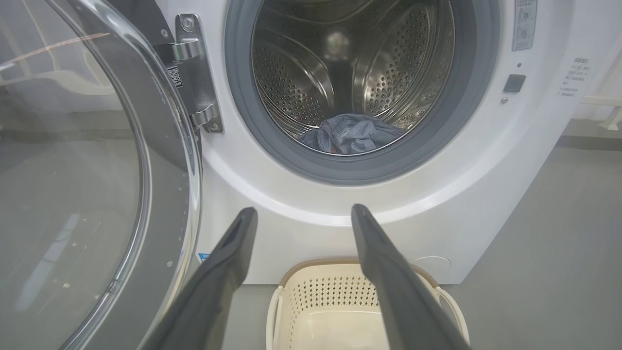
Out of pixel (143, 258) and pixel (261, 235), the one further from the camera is pixel (261, 235).
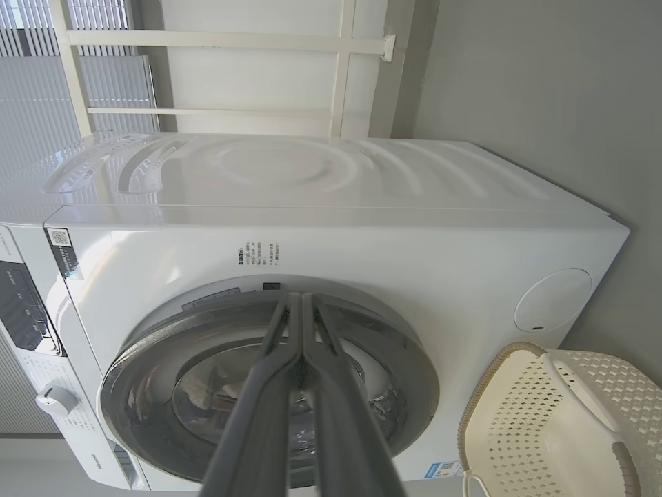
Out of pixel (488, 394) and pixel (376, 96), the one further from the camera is pixel (376, 96).
